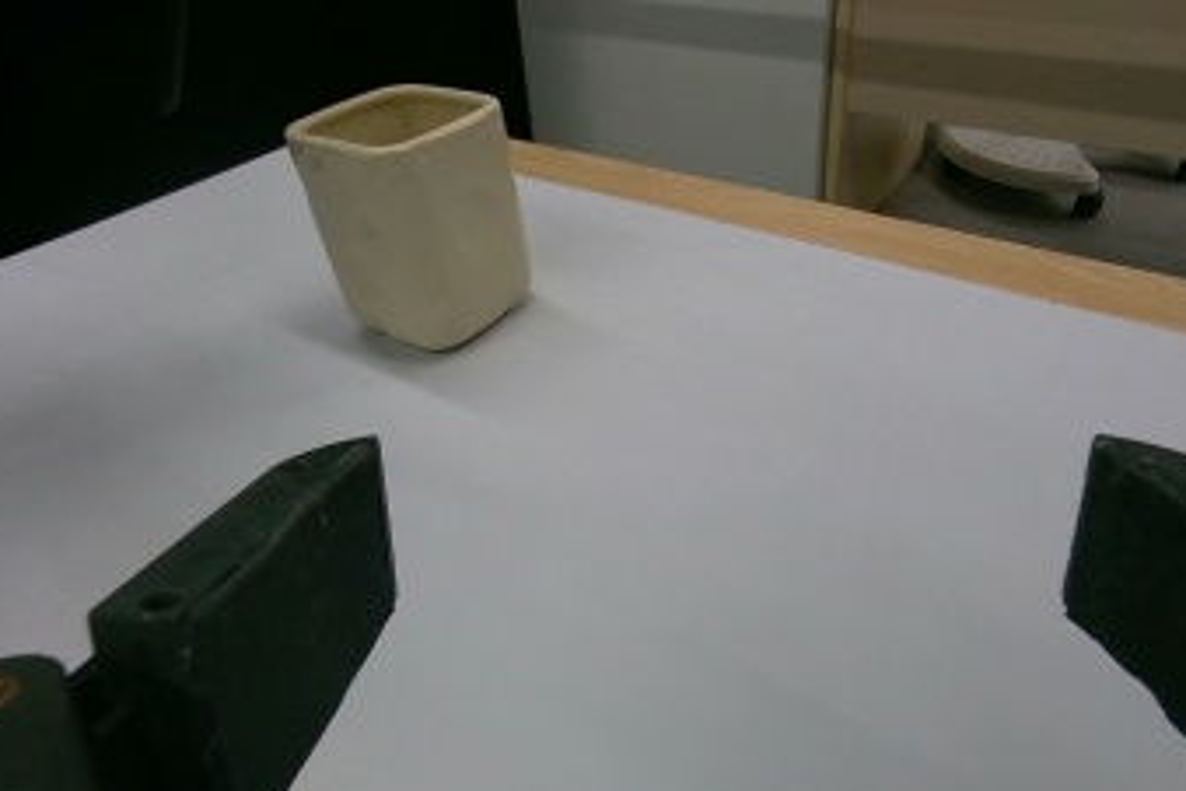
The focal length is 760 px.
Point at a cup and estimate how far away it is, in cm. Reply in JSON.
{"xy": [400, 159], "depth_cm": 31.9}
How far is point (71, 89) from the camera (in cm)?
102.9
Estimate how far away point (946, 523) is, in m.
0.28
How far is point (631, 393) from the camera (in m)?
0.35
